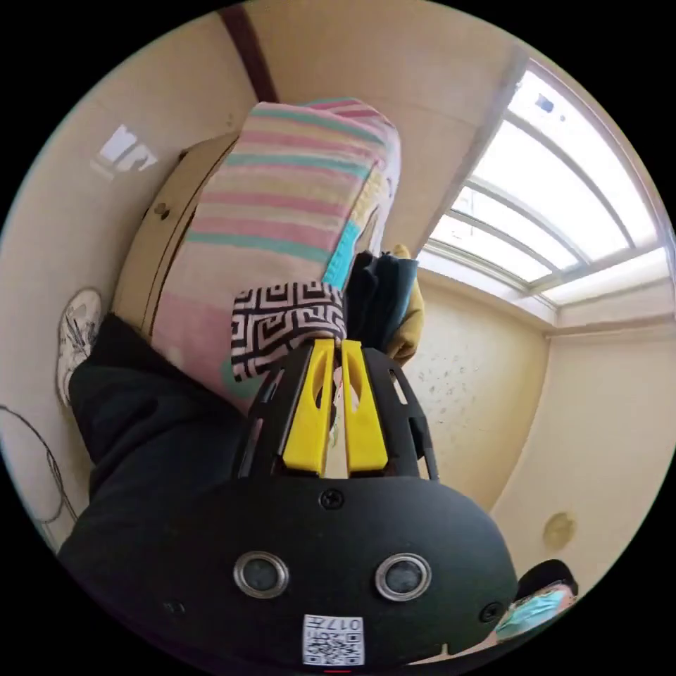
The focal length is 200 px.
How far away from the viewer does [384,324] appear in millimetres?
252
